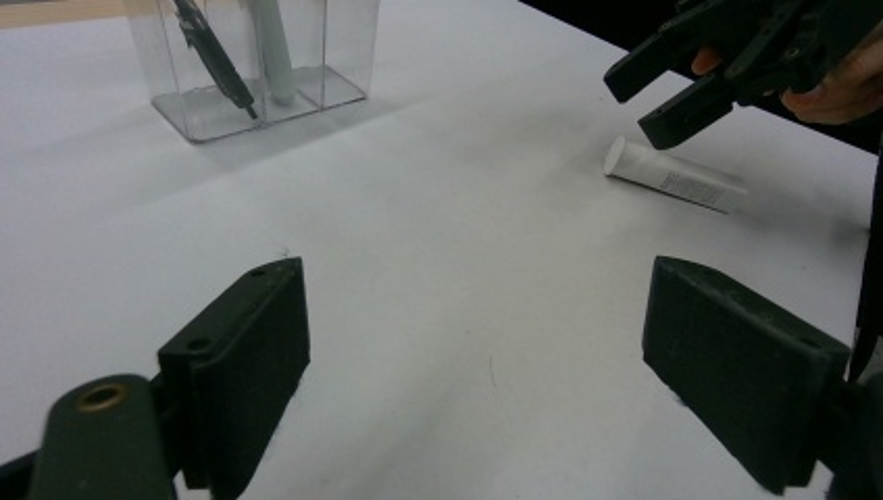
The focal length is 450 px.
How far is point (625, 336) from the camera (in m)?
0.21
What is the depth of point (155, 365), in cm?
15.8
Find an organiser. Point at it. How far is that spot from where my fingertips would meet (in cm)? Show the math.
Where the fingertips would meet: at (479, 280), depth ≈ 11.4 cm
Organiser: at (253, 63), depth ≈ 24.1 cm
Forward = object depth - fingertip depth = 24.1 - 11.4 = 12.7 cm
Right of the fingertips ≈ -11.0 cm
Down from the fingertips ≈ -10.7 cm
Straight-line distance = √(forward² + right² + down²) = √(12.7² + (-11.0)² + (-10.7)²) = 19.9 cm
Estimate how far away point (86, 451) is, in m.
0.05
